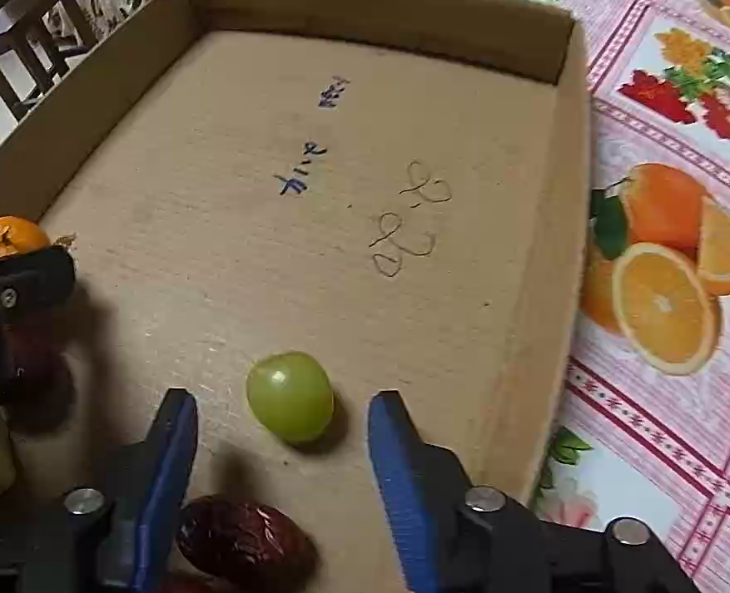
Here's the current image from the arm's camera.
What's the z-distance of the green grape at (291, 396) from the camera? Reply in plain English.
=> Estimated at 5.0 inches.
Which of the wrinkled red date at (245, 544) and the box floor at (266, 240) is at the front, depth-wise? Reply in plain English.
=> It looks like the wrinkled red date is nearer.
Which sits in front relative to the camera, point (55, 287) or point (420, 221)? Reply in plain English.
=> The closer one is point (55, 287).
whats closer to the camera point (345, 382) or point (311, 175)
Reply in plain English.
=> Point (345, 382) is closest.
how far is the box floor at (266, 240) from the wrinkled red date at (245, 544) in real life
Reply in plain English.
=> My estimate is 4.0 inches.
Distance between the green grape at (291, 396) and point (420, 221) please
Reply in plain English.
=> Around 3.1 inches.
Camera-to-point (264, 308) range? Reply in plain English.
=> It's about 6.3 inches away.
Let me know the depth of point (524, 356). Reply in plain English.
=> I'd estimate 5.3 inches.
